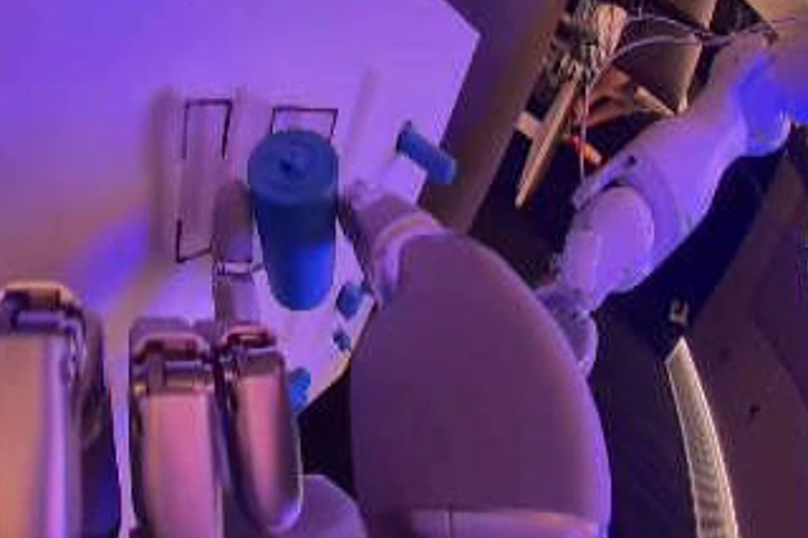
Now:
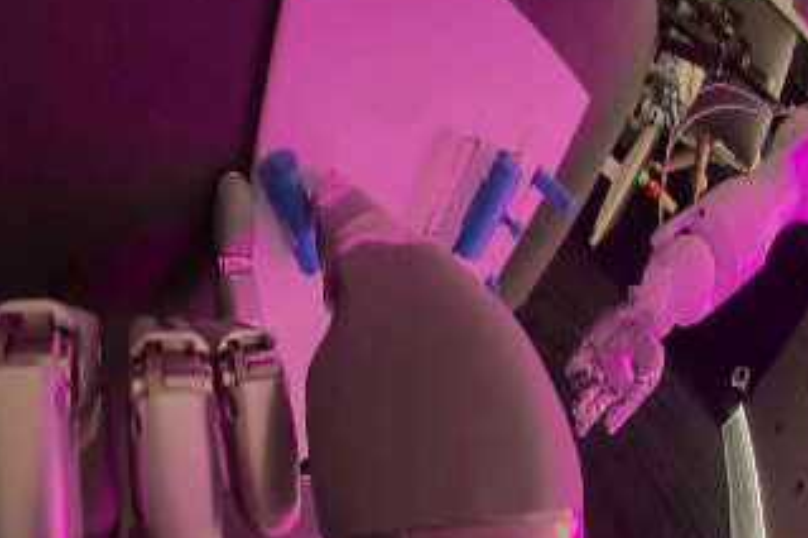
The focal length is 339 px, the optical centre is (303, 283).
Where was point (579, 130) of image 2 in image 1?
[468, 77]
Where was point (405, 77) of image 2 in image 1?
[31, 42]
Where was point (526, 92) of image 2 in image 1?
[349, 19]
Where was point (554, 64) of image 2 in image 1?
out of view
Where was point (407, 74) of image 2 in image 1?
[34, 37]
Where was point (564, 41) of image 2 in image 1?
out of view
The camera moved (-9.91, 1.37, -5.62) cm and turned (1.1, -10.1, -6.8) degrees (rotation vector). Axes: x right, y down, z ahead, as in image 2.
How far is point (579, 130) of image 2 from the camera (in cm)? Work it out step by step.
In image 1: (468, 77)
Lens distortion: too large to triangulate
Estimated depth: about 31.3 cm
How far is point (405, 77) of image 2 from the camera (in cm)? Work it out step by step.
In image 1: (31, 42)
Lens distortion: too large to triangulate
Estimated depth: about 13.4 cm
